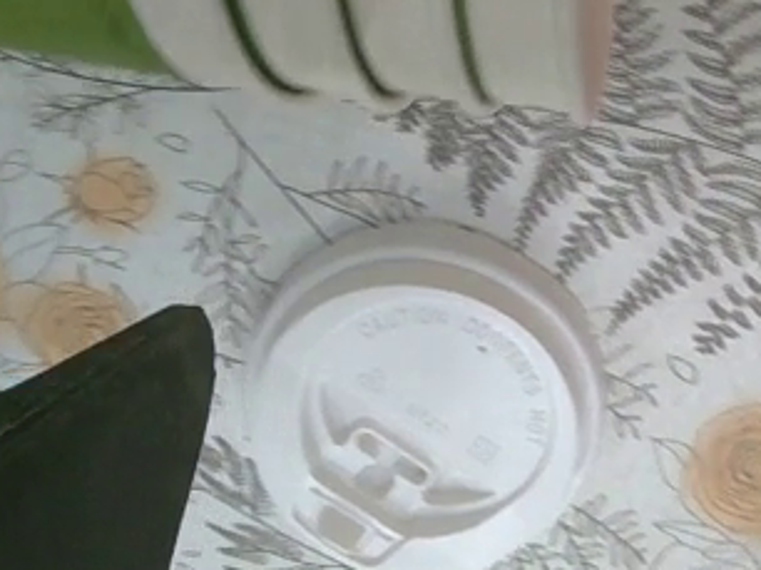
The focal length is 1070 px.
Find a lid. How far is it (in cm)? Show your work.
Position in the image: (419, 362)
Endpoints: (247, 400), (598, 400)
Span in the image = 598 - 247 = 351 px
True span ≈ 8.2 cm
Distance from the camera = focal length * true span / span in the image = 1070 * 8.2 / 351 = 25.0 cm
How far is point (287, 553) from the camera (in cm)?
28.4
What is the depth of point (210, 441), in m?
0.274
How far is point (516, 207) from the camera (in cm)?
25.1
